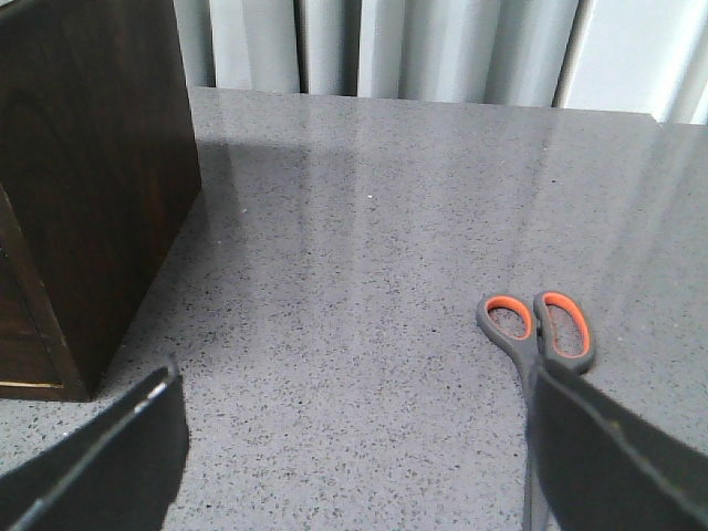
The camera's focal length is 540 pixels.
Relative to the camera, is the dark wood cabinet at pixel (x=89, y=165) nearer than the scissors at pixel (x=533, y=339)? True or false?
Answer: True
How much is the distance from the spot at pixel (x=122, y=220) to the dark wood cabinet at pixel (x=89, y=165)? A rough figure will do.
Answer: 5cm
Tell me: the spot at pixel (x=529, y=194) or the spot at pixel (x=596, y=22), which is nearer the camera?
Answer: The spot at pixel (x=529, y=194)
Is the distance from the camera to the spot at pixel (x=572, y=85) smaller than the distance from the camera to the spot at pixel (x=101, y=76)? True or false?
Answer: False
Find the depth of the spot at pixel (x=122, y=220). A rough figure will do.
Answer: 35cm
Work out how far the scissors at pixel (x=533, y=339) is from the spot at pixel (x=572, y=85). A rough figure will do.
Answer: 46cm
